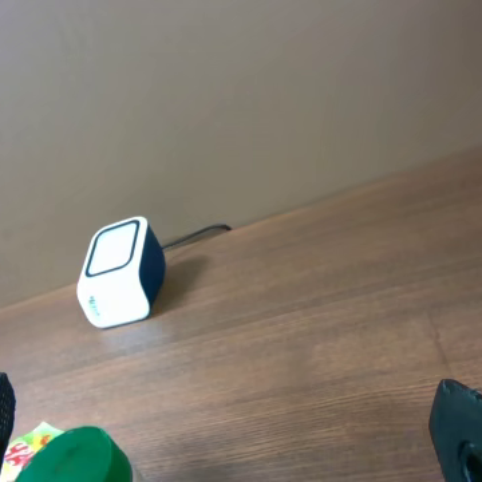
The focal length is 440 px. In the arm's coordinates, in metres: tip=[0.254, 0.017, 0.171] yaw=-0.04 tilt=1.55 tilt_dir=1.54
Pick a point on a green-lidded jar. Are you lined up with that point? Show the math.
Green-lidded jar: pixel (82, 457)
Where the gripper would land if lowered straight down: below the image
Offset right in the image ≈ -0.128 m
Offset up in the image ≈ 0.093 m
Image right, in the arm's axes = (cos(yaw), sin(yaw)) = (cos(-0.04), sin(-0.04)) = (0.999, -0.040)
Image up, in the arm's axes = (-sin(yaw), cos(yaw)) = (0.040, 0.999)
Move = offset right * image right + offset up * image up = -0.128 * (0.999, -0.040) + 0.093 * (0.040, 0.999) = (-0.124, 0.098) m
Goal = tip + move = (0.254, 0.017) + (-0.124, 0.098) = (0.130, 0.115) m
Distance to move = sqrt((-0.124)^2 + 0.098^2) = 0.158 m
Lined up (within 0.02 m)? 0.158 >= 0.02, so no
